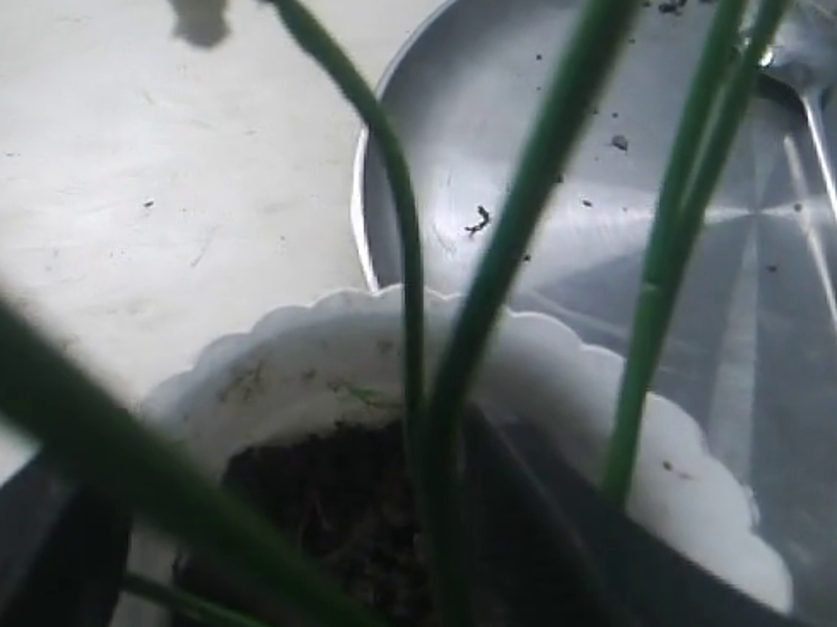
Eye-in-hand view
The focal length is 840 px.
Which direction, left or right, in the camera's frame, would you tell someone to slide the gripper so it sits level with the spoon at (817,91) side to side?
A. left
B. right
B
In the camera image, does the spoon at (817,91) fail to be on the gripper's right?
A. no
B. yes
A
